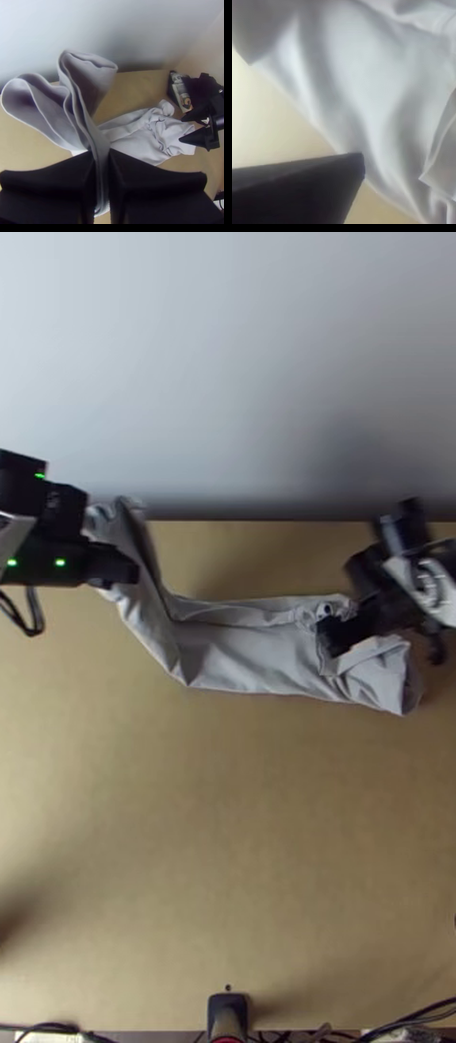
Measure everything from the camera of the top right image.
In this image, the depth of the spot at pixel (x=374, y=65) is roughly 228 mm.
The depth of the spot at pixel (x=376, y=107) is 224 mm.
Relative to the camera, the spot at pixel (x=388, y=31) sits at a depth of 226 mm.
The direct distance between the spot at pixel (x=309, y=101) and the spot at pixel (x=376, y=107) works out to 64 mm.
